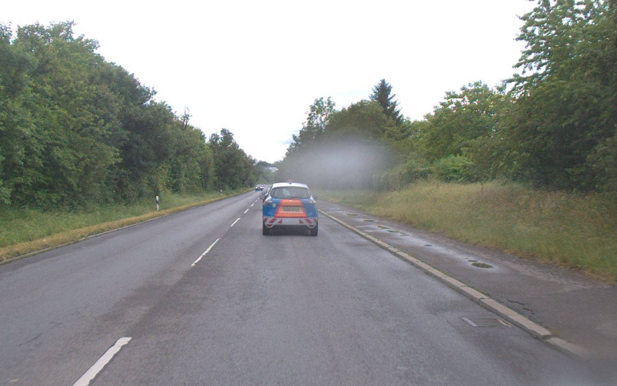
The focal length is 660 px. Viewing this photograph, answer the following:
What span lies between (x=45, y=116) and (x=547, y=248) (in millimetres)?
24237

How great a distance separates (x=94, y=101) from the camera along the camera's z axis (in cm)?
3688

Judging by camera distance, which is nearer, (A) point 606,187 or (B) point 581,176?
(A) point 606,187

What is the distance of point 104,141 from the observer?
3735 centimetres

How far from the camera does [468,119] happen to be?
49.8 meters

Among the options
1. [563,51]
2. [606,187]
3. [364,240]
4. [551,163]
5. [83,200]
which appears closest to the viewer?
[606,187]

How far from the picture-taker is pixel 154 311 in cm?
799

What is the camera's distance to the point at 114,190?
139ft

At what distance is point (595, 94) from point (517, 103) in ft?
16.3

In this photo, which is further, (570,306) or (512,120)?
(512,120)

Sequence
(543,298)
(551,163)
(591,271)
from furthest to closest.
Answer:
(551,163), (591,271), (543,298)

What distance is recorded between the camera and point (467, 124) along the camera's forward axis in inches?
2093

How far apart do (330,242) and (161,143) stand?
2898 cm

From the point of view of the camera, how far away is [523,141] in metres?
23.3

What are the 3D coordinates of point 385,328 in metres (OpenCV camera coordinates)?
(0.83, 1.40, 7.23)

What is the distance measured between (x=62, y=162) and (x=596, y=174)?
2155 cm

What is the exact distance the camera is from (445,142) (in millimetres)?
54517

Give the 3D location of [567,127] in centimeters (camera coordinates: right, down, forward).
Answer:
(801, -193, 2077)

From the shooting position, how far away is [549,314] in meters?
7.73

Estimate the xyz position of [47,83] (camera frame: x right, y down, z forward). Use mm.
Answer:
(-14438, -5739, 36062)

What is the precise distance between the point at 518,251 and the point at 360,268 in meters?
3.39

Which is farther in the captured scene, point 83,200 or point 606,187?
point 83,200

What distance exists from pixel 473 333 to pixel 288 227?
40.2 ft
